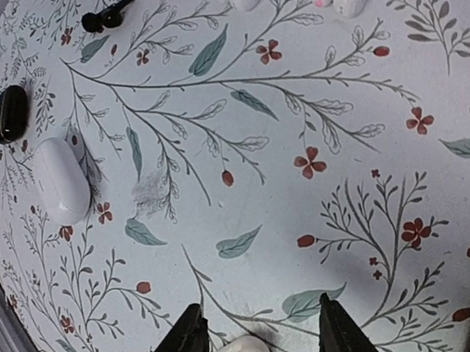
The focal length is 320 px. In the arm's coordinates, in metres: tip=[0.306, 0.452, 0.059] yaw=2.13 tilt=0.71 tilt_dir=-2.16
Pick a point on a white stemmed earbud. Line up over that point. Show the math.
White stemmed earbud: pixel (252, 351)
Going straight down, the gripper lands at: (297, 284)
Offset right in the picture ~ -0.023 m
Offset up in the picture ~ -0.036 m
Picture right, in the arm's axes = (cos(yaw), sin(yaw)) = (cos(2.13), sin(2.13)) = (-0.531, 0.848)
Picture up, in the arm's axes = (-sin(yaw), cos(yaw)) = (-0.848, -0.531)
Move = offset right * picture right + offset up * picture up = -0.023 * (-0.531, 0.848) + (-0.036) * (-0.848, -0.531) = (0.043, 0.000) m
Goal = tip + move = (0.306, 0.452) + (0.043, 0.000) = (0.349, 0.452) m
Length of the move = sqrt(0.043**2 + 0.000**2) = 0.043 m
Already lined up (within 0.02 m)? 0.043 >= 0.02, so no
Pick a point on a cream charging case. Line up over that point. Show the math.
Cream charging case: pixel (59, 179)
Going straight down, the gripper lands at: (297, 284)
Offset right in the picture ~ -0.143 m
Offset up in the picture ~ 0.054 m
Picture right, in the arm's axes = (cos(yaw), sin(yaw)) = (cos(2.13), sin(2.13)) = (-0.531, 0.848)
Picture up, in the arm's axes = (-sin(yaw), cos(yaw)) = (-0.848, -0.531)
Move = offset right * picture right + offset up * picture up = -0.143 * (-0.531, 0.848) + 0.054 * (-0.848, -0.531) = (0.030, -0.150) m
Goal = tip + move = (0.306, 0.452) + (0.030, -0.150) = (0.336, 0.302) m
Length of the move = sqrt(0.030**2 + (-0.150)**2) = 0.153 m
Already lined up (within 0.02 m)? 0.153 >= 0.02, so no
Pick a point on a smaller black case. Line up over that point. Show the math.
Smaller black case: pixel (10, 114)
Going straight down, the gripper lands at: (297, 284)
Offset right in the picture ~ -0.241 m
Offset up in the picture ~ 0.115 m
Picture right, in the arm's axes = (cos(yaw), sin(yaw)) = (cos(2.13), sin(2.13)) = (-0.531, 0.848)
Picture up, in the arm's axes = (-sin(yaw), cos(yaw)) = (-0.848, -0.531)
Move = offset right * picture right + offset up * picture up = -0.241 * (-0.531, 0.848) + 0.115 * (-0.848, -0.531) = (0.030, -0.265) m
Goal = tip + move = (0.306, 0.452) + (0.030, -0.265) = (0.336, 0.187) m
Length of the move = sqrt(0.030**2 + (-0.265)**2) = 0.267 m
Already lined up (within 0.02 m)? 0.267 >= 0.02, so no
